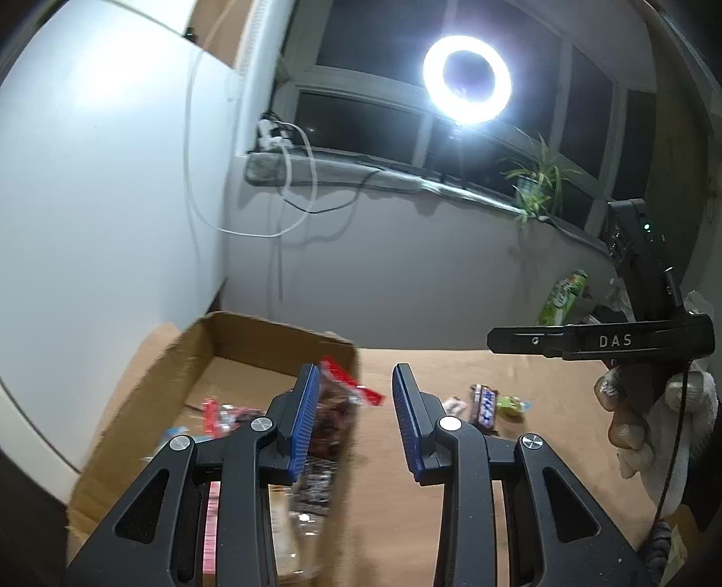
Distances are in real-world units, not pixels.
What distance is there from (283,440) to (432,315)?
808 mm

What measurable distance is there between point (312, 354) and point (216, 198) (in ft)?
1.466

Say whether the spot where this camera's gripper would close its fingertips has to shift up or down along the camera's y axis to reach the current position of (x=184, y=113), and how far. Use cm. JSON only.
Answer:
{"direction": "up", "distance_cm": 30.2}

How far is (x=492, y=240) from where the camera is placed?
2.412ft

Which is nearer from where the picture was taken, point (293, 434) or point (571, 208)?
point (293, 434)

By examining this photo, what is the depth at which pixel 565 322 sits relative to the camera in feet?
2.689

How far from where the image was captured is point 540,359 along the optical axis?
398 mm

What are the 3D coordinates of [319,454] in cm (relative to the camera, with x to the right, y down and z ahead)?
(-2.9, 12.2, 19.4)

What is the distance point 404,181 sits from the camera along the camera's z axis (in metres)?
0.624

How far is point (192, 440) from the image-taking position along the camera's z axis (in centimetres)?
6.6

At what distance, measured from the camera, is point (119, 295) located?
8.93 inches

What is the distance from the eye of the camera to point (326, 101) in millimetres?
1107

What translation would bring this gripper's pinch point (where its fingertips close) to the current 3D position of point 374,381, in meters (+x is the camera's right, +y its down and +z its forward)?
(0.022, 0.058, 0.175)

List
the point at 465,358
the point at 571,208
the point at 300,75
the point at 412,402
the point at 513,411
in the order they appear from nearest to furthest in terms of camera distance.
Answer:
the point at 412,402 < the point at 513,411 < the point at 465,358 < the point at 300,75 < the point at 571,208

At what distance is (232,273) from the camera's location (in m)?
0.690

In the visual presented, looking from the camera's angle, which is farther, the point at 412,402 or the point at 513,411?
the point at 513,411

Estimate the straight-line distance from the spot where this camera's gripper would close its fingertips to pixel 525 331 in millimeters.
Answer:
115

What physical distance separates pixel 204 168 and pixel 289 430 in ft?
1.643

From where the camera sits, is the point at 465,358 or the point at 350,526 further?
the point at 465,358

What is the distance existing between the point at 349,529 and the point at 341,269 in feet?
2.047

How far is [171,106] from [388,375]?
0.447 m

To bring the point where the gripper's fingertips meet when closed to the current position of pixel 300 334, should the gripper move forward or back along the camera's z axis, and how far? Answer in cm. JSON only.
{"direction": "forward", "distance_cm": 13.4}

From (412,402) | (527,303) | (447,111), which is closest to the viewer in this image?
(412,402)

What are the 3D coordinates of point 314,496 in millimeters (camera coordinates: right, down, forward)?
(-31, 147, 169)

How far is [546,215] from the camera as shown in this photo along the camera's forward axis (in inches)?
28.05

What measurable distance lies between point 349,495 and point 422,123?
4.931ft

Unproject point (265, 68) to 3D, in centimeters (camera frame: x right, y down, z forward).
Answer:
(-25.3, -64.5, 54.3)
